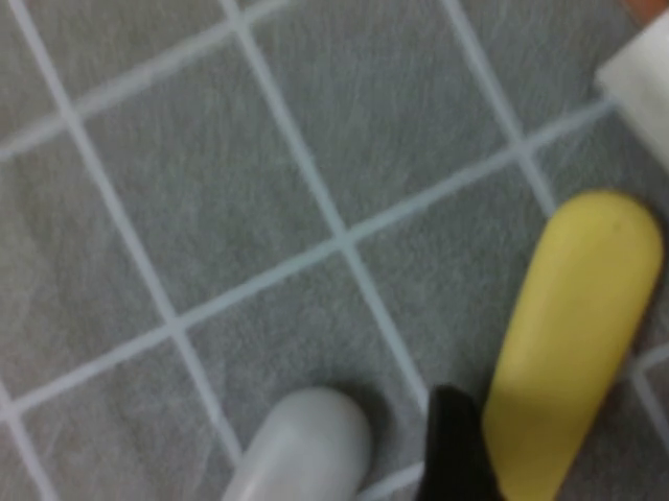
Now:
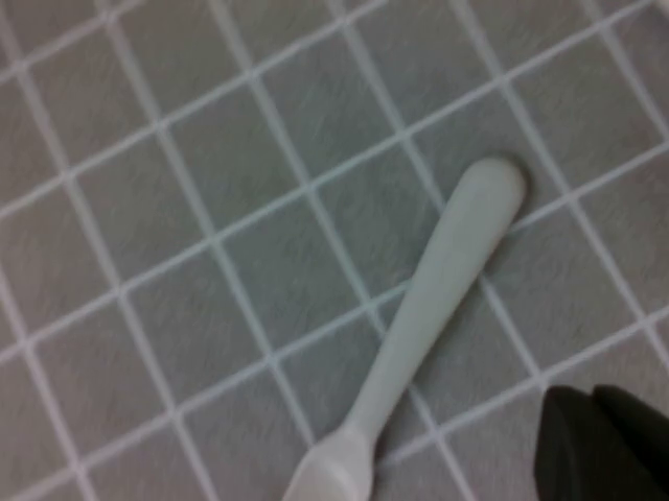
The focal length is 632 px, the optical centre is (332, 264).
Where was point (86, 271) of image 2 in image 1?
out of view
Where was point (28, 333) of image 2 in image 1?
out of view
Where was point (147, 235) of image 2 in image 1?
out of view
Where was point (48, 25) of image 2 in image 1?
out of view
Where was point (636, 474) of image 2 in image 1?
on the gripper
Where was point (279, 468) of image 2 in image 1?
out of view
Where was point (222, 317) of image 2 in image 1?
out of view
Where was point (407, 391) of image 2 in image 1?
out of view
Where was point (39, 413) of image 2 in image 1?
out of view
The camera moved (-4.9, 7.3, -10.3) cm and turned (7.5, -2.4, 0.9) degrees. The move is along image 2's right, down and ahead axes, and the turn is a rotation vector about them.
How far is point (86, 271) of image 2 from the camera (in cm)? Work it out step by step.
Same point in image 1: out of view, so can't triangulate
Depth by eye ≈ 24.4 cm
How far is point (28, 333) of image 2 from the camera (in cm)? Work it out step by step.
Same point in image 1: out of view, so can't triangulate
Depth by eye ≈ 24.5 cm
